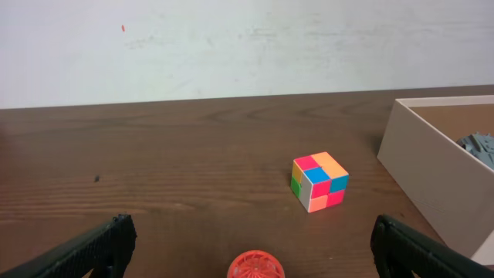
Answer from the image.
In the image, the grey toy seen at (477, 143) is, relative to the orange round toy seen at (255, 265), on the right.
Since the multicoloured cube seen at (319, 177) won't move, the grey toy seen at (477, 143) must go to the left in the image to meet it.
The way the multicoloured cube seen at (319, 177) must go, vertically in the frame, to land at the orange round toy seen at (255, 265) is down.
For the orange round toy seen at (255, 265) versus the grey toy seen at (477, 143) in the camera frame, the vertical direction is down.
